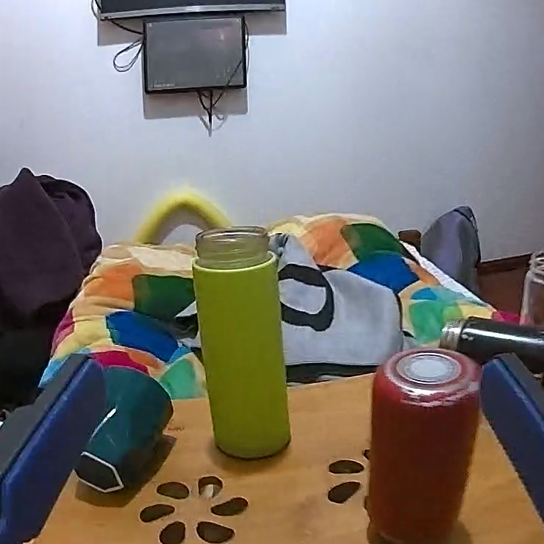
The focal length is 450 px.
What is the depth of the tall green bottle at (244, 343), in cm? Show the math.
Actual size ~ 6.0 cm
Opposite edges: (201, 347), (282, 340)
Size in the image = sqrt((282 - 201)**2 + (347 - 340)**2) = 81 px
Distance = focal length * actual size / size in the image = 450 * 6.0 / 81 = 33.3 cm
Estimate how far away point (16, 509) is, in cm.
6.1
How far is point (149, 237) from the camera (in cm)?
180.3
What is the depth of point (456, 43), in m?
1.915
